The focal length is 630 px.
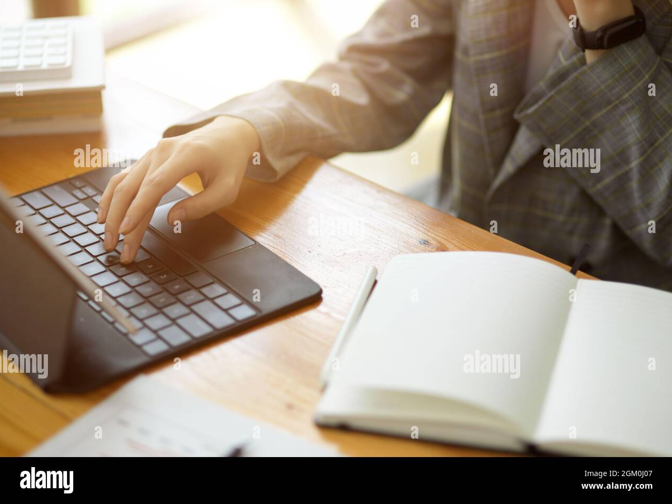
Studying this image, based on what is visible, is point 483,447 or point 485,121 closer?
point 483,447

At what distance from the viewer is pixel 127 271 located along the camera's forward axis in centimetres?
58

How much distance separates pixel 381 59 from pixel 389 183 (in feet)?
3.71

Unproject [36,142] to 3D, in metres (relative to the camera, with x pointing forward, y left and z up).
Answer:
(0.84, 0.40, 0.15)

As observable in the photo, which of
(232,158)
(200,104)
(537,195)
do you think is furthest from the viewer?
(200,104)

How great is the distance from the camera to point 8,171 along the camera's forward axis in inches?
30.1

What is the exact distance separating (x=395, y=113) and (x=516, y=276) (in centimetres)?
49

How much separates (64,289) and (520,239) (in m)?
0.67

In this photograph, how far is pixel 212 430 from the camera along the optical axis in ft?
1.44

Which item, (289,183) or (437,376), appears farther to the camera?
(289,183)

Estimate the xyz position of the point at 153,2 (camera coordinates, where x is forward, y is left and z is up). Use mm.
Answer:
(2491, 725, 991)

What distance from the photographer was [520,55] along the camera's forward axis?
87 centimetres

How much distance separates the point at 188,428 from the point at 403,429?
0.15 m

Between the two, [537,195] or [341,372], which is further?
[537,195]

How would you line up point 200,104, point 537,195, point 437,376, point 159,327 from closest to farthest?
point 437,376 → point 159,327 → point 537,195 → point 200,104

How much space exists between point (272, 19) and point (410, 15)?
2029 millimetres

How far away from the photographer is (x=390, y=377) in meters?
0.43

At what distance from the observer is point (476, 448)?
0.44 meters

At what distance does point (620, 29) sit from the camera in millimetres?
699

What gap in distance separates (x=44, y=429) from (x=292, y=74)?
7.00ft

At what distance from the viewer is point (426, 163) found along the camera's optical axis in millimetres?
2185

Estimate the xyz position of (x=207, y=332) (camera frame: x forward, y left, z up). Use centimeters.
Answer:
(52, 11, -7)

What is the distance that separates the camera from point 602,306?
510 millimetres
